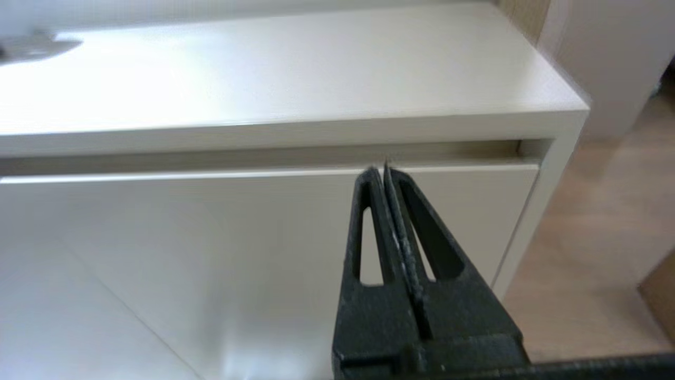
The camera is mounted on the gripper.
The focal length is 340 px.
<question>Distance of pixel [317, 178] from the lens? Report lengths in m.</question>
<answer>0.270 m from the camera.</answer>
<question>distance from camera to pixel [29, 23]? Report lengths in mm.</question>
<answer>534 mm from the camera.</answer>
